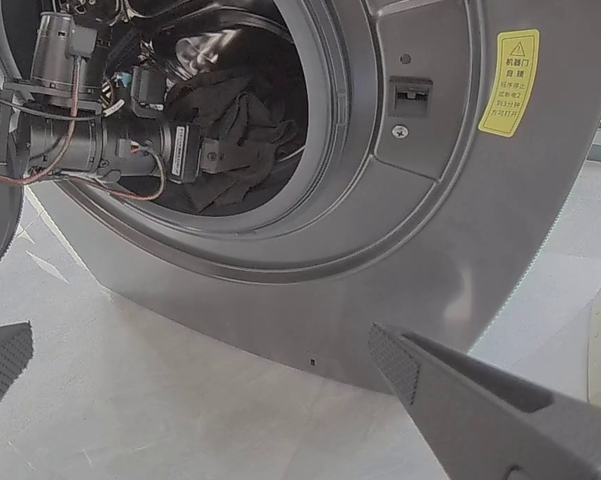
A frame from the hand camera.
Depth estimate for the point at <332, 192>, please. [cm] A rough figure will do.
25 centimetres

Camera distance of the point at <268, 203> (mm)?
284 millimetres

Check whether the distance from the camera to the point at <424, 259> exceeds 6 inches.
Yep

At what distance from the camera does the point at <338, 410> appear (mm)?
521 millimetres

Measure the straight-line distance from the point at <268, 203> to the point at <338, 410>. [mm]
370 millimetres

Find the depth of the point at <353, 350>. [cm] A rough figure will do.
43 centimetres

